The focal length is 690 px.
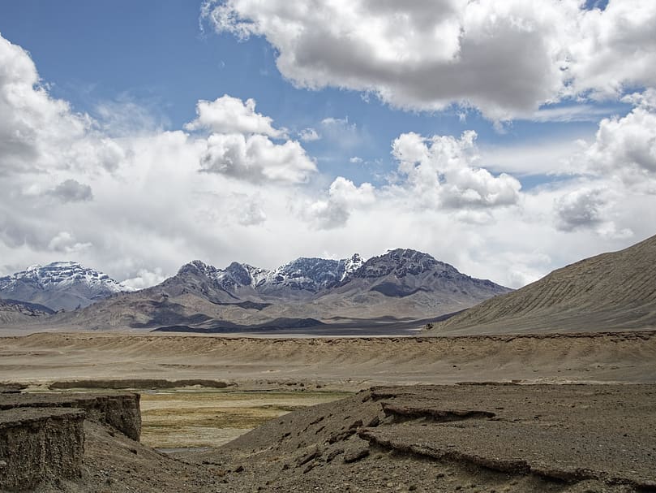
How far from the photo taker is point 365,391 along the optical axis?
121ft

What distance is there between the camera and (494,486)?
17059 millimetres

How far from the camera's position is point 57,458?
63.3ft

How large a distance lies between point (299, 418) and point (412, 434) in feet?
42.4

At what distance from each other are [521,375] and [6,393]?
57636 mm

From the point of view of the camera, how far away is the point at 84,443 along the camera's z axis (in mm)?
21421

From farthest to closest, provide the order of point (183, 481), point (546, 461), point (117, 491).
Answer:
1. point (183, 481)
2. point (117, 491)
3. point (546, 461)

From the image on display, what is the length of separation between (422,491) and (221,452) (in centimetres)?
1713

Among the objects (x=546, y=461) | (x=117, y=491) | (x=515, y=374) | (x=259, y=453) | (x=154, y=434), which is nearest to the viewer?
(x=546, y=461)

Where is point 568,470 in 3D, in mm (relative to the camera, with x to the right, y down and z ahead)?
(5498, 5111, 15761)

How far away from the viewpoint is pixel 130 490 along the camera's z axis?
67.7 feet

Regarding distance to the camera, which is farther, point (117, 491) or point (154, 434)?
point (154, 434)

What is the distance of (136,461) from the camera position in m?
23.4

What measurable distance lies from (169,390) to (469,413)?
181 feet

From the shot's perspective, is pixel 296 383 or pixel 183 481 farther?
pixel 296 383

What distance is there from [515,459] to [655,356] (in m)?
68.6

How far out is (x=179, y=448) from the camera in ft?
120

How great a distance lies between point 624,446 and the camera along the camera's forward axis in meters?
19.6

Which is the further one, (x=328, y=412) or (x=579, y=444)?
(x=328, y=412)

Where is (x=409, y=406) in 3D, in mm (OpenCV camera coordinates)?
(3444, 6717, 29099)

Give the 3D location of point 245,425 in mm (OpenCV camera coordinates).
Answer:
(-5354, 11612, 44974)

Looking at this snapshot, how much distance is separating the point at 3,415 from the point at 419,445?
39.8 feet

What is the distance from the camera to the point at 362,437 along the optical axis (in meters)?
25.1
